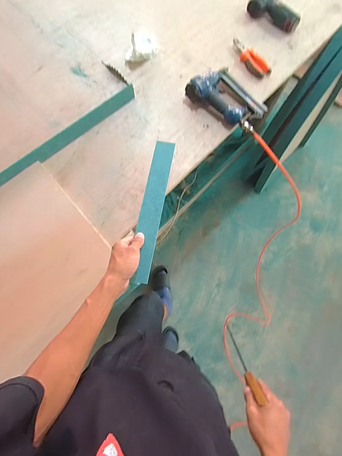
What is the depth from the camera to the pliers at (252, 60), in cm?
78.9
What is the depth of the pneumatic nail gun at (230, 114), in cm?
73.1
